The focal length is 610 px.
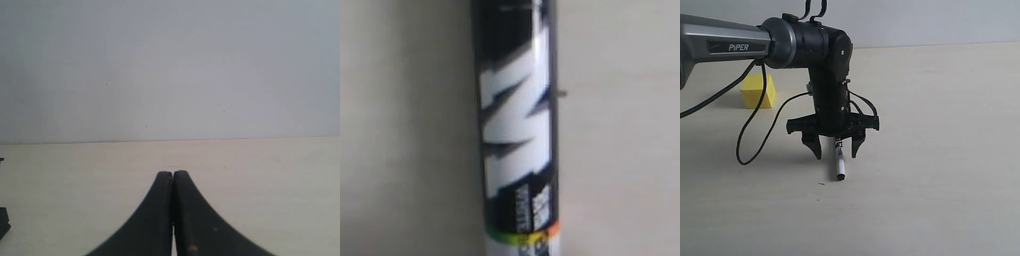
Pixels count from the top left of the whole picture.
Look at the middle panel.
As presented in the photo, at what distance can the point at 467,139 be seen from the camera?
4.37 inches

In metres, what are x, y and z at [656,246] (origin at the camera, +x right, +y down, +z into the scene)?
(0.029, 0.024, 0.122)

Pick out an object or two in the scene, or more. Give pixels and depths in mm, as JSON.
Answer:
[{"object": "marker", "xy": [520, 203], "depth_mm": 99}]

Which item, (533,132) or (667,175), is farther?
(667,175)

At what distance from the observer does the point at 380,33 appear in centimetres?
10.3

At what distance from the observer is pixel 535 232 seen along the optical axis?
0.334ft

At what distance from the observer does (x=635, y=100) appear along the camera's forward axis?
0.360 feet

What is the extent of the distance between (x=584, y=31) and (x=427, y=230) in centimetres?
4.8

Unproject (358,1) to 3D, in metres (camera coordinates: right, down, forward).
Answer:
(-0.025, -0.020, 0.101)

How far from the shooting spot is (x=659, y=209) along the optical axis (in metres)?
0.12

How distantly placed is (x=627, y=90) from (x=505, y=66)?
2.8 centimetres

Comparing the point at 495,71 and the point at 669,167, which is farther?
the point at 669,167

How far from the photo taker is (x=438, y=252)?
4.74 inches

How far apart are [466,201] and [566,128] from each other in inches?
0.93

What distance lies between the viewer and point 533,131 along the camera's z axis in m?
0.09

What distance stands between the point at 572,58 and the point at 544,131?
0.057 ft

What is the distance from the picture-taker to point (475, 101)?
0.356 ft
